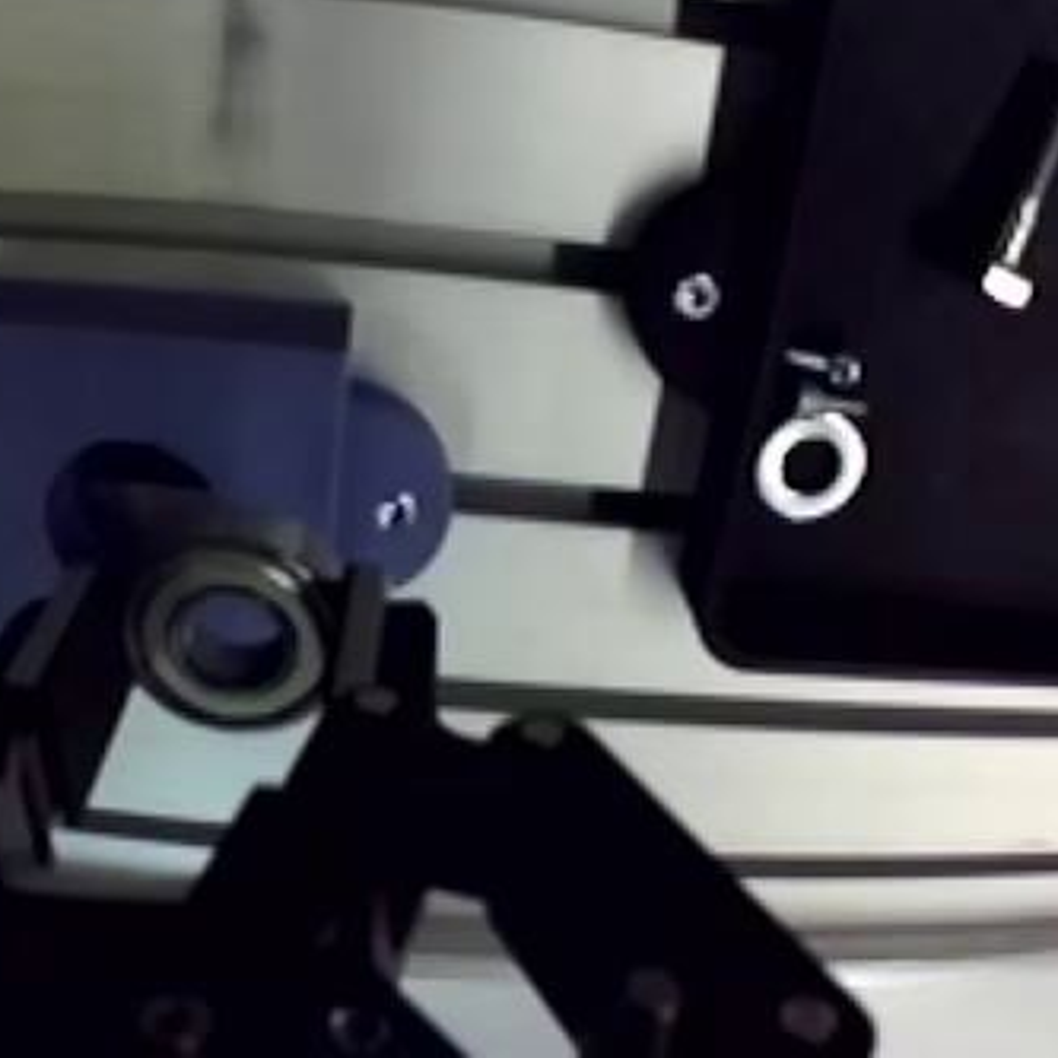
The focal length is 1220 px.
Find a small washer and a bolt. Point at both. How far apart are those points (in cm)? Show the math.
Small washer: pixel (811, 430), depth: about 23.3 cm
Bolt: pixel (694, 300), depth: about 21.9 cm
Offset in the image plane: about 3.5 cm
Depth offset = 23.3 - 21.9 = 1.4 cm
Distance = sqrt(offset in the image plane^2 + depth offset^2) = sqrt(3.5^2 + 1.4^2) = 3.8 cm
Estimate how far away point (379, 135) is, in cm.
21.3
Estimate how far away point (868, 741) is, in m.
0.28
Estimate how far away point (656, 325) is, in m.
0.22
